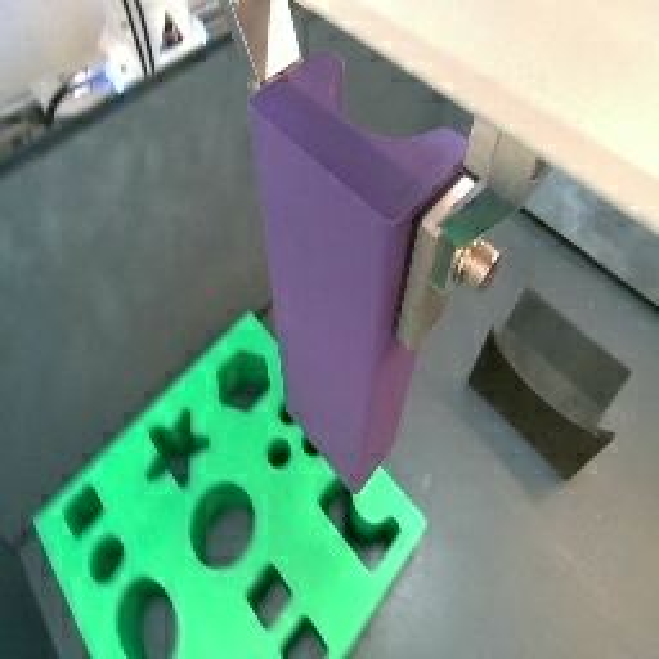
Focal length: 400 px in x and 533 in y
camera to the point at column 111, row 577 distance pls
33.4 centimetres
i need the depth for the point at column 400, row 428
41.8 centimetres
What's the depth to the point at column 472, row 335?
46.9 centimetres
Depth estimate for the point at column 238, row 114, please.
44.6 centimetres
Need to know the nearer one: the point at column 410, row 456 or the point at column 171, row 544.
the point at column 171, row 544
